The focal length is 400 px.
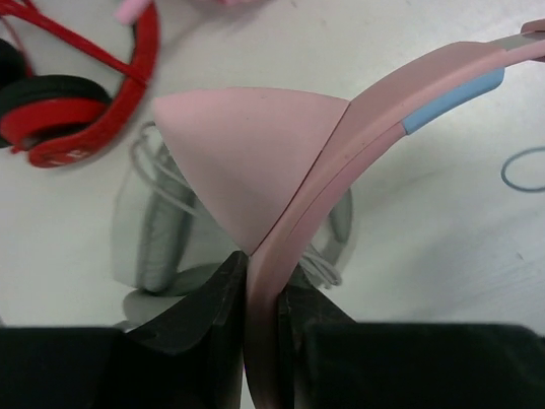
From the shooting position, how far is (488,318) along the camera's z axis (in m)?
0.340

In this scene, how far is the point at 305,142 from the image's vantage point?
10.7 centimetres

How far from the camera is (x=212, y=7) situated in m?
0.341

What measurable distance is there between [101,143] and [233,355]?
0.284 metres

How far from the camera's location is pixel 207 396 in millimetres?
67

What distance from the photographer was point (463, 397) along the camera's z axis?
0.098 ft

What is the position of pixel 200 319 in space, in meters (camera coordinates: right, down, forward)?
(-0.015, 0.024, 0.083)

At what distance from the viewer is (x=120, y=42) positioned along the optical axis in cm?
35.3

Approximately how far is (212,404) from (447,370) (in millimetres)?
52

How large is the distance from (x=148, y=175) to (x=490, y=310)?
306mm

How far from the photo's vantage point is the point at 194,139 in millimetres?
117

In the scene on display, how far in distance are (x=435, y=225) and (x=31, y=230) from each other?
394 millimetres

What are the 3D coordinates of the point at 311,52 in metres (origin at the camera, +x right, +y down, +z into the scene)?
(0.032, -0.126, 0.332)

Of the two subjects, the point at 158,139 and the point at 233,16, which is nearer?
the point at 158,139

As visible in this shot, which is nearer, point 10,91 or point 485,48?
point 485,48

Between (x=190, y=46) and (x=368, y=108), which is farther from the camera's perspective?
(x=190, y=46)

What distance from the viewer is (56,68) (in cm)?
37.0
